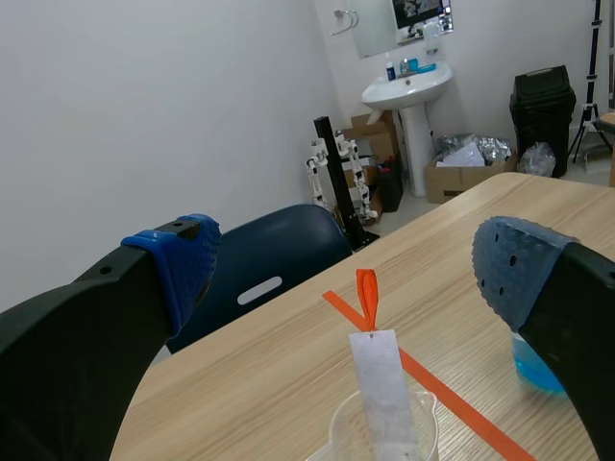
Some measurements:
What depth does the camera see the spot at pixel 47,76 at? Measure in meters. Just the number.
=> 1.033
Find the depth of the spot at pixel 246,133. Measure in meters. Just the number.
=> 1.724
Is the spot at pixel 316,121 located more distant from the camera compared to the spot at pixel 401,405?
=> Yes
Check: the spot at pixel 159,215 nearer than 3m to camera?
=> Yes
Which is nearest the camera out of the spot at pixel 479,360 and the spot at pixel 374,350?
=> spot at pixel 374,350
